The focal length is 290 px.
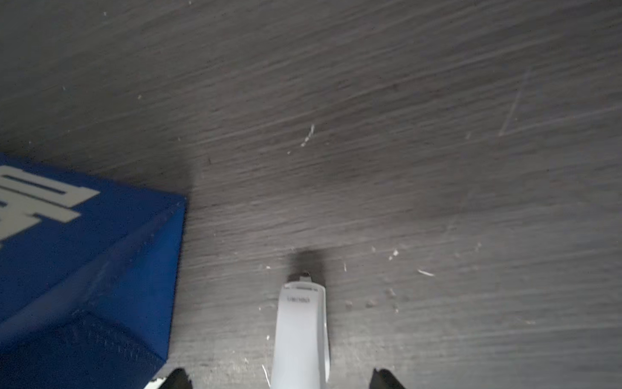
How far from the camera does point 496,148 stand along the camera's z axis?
0.14m

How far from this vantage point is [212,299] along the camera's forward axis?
0.17 m

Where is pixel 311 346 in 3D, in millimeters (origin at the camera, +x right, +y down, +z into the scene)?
(0, 65, 126)

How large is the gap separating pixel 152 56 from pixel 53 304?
0.13 meters

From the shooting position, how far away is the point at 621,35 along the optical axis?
0.421 ft

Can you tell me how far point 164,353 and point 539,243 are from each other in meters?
0.21

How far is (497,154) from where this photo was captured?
0.14 metres

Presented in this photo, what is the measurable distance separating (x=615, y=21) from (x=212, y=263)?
20.7cm

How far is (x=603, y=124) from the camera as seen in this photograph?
0.430 ft

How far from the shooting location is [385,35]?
141 millimetres

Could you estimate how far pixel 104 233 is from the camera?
0.12m

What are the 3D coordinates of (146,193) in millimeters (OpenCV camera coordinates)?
(-93, 0, 156)

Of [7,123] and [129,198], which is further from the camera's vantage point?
[7,123]

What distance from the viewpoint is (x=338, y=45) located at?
145 mm

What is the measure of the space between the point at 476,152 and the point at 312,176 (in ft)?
0.25

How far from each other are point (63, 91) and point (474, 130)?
231mm

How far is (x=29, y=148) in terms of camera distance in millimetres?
178

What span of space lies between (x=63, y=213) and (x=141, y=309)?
59 mm

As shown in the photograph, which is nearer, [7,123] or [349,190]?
[349,190]

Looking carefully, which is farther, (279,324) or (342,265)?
(342,265)

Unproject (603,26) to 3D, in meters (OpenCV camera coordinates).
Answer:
(0.115, -0.061, 0.129)
